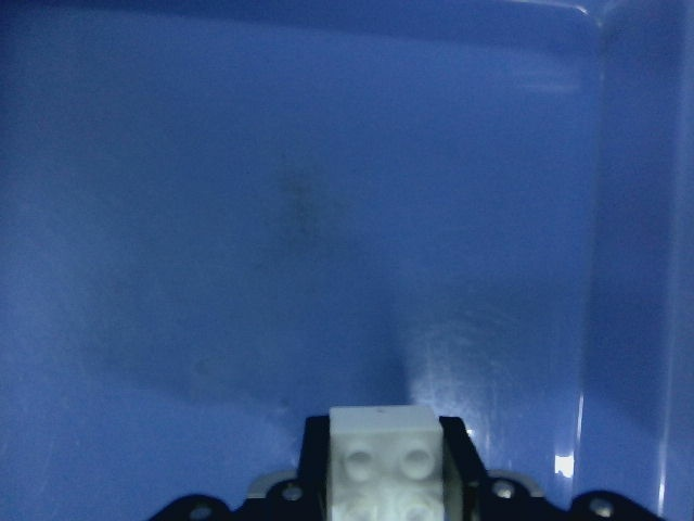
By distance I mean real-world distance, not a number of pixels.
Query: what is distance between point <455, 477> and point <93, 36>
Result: Measured in 3D, the distance from point <455, 477> to point <93, 36> is 17.1 cm.
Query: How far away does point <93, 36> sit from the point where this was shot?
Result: Looking through the camera, point <93, 36> is about 16.1 cm away.
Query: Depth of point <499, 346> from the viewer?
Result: Point <499, 346> lies at roughly 18.4 cm from the camera.
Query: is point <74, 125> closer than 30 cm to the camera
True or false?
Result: True
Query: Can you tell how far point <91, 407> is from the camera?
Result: From the viewpoint of this photo, point <91, 407> is 16.7 cm away.
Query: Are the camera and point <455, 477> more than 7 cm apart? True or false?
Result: True
